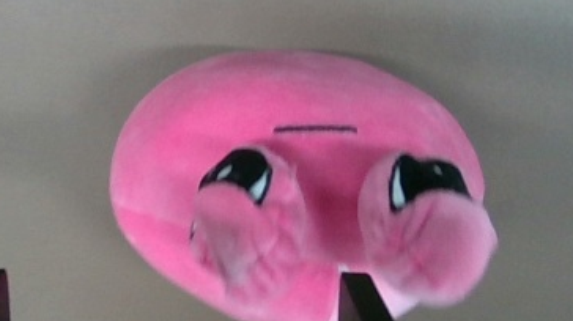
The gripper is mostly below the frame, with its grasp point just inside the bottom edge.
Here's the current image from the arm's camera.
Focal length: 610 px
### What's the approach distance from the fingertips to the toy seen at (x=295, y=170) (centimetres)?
7.3 cm

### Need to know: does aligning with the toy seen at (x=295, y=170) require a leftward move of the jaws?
no

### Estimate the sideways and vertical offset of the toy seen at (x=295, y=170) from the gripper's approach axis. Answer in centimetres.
4.3 cm right, 2.1 cm up

